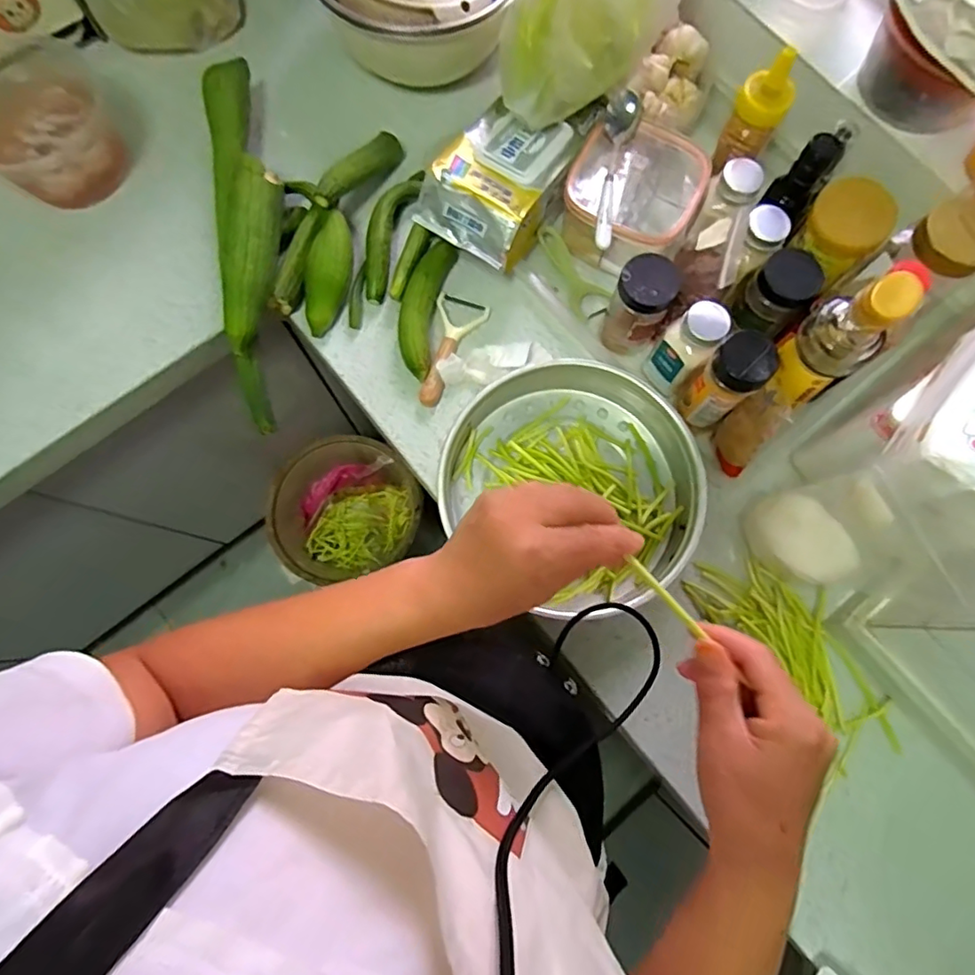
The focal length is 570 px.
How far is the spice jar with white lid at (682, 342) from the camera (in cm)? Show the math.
Edge pixels: (724, 307), (650, 381)
Actual size ≈ 11.0 cm
Size in the image = √((724 − 650)² + (381 − 307)²) = 105 px
Depth = focal length × actual size / size in the image = 570 × 11.0 / 105 = 59.7 cm
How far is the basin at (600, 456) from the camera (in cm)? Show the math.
Edge pixels: (564, 360), (564, 620)
Actual size ≈ 26.9 cm
Size in the image = 620 − 360 = 260 px
Depth = focal length × actual size / size in the image = 570 × 26.9 / 260 = 59.0 cm
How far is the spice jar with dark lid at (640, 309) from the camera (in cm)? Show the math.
Edge pixels: (661, 254), (621, 354)
Actual size ≈ 11.4 cm
Size in the image = √((661 − 621)² + (354 − 254)²) = 108 px
Depth = focal length × actual size / size in the image = 570 × 11.4 / 108 = 60.2 cm
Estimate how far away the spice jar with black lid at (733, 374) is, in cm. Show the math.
Edge pixels: (685, 422), (769, 338)
Actual size ≈ 11.8 cm
Size in the image = √((769 − 685)² + (422 − 338)²) = 119 px
Depth = focal length × actual size / size in the image = 570 × 11.8 / 119 = 56.5 cm
